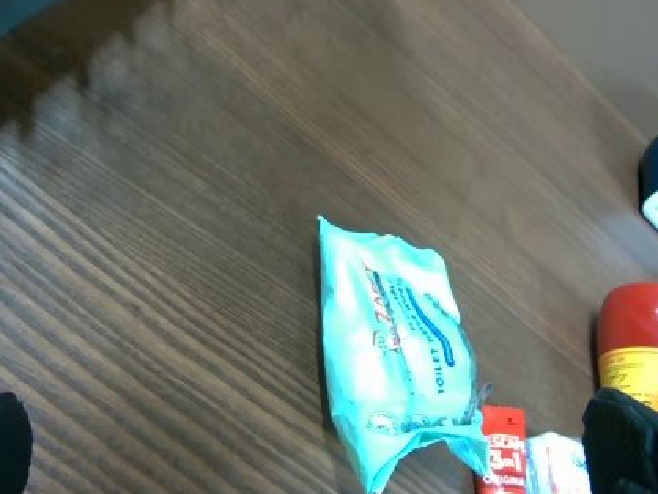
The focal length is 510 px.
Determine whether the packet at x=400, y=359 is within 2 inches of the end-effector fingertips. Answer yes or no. no
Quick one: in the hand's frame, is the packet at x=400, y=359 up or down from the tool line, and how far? 2.5 inches down
